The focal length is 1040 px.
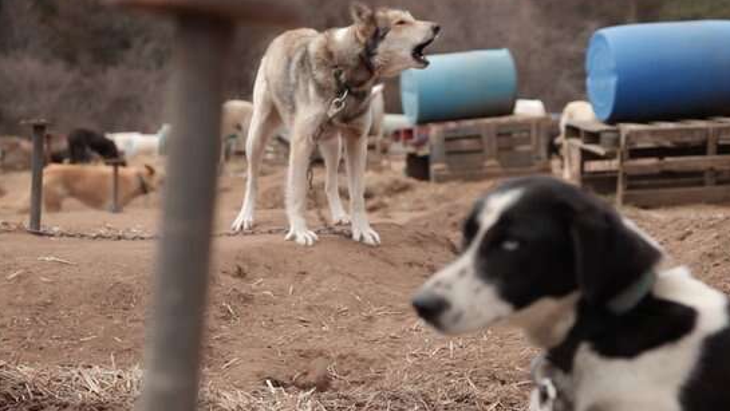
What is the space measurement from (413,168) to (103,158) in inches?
278

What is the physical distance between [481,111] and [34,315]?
1162 centimetres

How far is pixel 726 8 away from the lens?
3428 centimetres

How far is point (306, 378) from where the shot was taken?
5.04 meters

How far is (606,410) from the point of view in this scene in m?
2.25

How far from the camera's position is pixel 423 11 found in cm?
3878

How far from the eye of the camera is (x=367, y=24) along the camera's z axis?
7.59 meters

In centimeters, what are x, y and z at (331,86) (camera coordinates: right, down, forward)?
(-24, -87, 754)

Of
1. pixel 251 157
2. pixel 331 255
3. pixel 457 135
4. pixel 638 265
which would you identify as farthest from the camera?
pixel 457 135

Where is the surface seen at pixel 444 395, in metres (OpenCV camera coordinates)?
(0.34, 0.81, 4.43)

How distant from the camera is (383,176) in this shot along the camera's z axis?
54.8 ft

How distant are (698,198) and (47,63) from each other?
27509 millimetres

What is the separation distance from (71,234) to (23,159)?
1937 cm

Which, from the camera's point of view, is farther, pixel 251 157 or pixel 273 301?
pixel 251 157

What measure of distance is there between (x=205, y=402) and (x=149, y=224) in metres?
6.89

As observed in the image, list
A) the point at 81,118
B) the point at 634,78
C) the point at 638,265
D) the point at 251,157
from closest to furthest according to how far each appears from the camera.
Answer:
1. the point at 638,265
2. the point at 251,157
3. the point at 634,78
4. the point at 81,118

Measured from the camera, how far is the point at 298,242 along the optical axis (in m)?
7.34

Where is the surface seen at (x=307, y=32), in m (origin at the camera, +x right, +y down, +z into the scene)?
(-0.45, -1.35, 8.06)

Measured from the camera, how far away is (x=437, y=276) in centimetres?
228

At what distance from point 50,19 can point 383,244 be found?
31.5m

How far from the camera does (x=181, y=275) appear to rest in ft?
4.06

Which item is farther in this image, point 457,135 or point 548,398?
point 457,135

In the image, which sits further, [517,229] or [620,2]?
[620,2]
